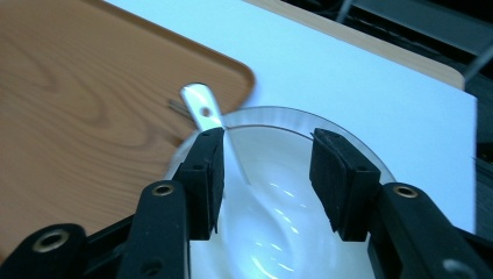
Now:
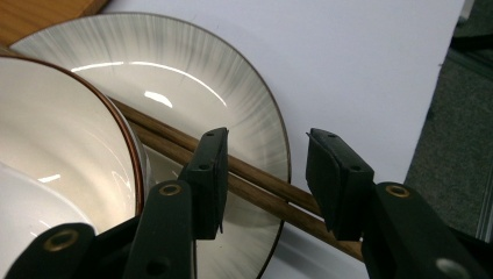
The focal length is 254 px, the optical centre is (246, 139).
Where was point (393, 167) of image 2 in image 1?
[462, 226]
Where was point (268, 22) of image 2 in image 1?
[351, 120]
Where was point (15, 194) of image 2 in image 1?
[250, 210]
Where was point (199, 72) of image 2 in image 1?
hidden
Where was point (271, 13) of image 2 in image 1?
[352, 114]
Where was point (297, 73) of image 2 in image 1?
[378, 154]
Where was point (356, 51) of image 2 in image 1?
[414, 143]
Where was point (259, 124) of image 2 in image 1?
hidden
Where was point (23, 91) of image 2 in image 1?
[263, 146]
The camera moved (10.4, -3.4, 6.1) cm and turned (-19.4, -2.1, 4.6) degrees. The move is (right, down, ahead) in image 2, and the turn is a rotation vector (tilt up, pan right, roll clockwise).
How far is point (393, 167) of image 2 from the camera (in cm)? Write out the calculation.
Match in image 1: (462, 226)
Lens distortion: small
With the camera's turn undone = (462, 226) rotated by (19.4, 2.1, -4.6) degrees = (471, 121)
Shift in x = 471 - 393 = 78 px
Pixels from centre = 471 - 246 = 225 px
Depth = (focal length * move right - pixels from centre * move ahead) / shift = (254 * 10.4 - 225 * 6.1) / 78 = (2641.6 - 1372.5) / 78 = 1269.1 / 78 = 16.3 cm
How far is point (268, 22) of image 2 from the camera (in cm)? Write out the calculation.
Match in image 1: (351, 120)
Lens distortion: small
With the camera's turn undone = (351, 120) rotated by (19.4, 2.1, -4.6) degrees = (367, 16)
Shift in x = 367 - 268 = 99 px
Pixels from centre = 367 - 246 = 121 px
Depth = (focal length * move right - pixels from centre * move ahead) / shift = (254 * 10.4 - 121 * 6.1) / 99 = (2641.6 - 738.1) / 99 = 1903.5 / 99 = 19.2 cm
